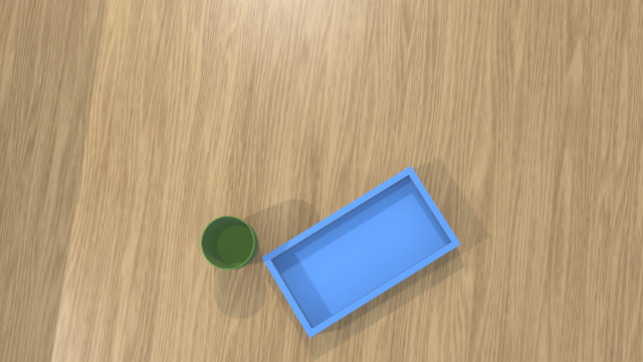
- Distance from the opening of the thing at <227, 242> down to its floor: 6 cm
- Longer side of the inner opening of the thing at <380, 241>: 17 cm
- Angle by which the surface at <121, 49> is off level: 0 deg
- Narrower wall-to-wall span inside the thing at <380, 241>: 8 cm
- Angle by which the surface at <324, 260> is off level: 0 deg
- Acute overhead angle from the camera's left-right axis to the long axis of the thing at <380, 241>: 31 deg
